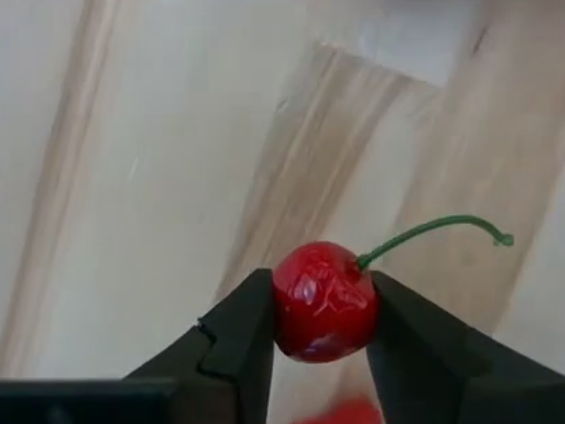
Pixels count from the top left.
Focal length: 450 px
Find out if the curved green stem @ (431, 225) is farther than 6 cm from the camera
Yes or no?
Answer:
Yes.
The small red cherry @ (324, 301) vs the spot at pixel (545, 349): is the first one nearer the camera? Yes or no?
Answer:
Yes.
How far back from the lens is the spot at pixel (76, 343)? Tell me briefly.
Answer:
13.2 cm or so.
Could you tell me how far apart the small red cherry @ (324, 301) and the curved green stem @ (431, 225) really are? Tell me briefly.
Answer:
It's about 6.0 cm.
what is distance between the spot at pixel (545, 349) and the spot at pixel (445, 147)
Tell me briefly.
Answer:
approx 7.5 cm
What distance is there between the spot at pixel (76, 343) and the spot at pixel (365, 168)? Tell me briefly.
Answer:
10.1 cm or so.
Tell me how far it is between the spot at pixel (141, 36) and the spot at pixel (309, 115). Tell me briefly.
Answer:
Estimated: 5.1 cm.
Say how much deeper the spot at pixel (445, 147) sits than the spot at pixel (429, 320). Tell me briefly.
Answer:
The spot at pixel (445, 147) is 5.4 cm farther back.
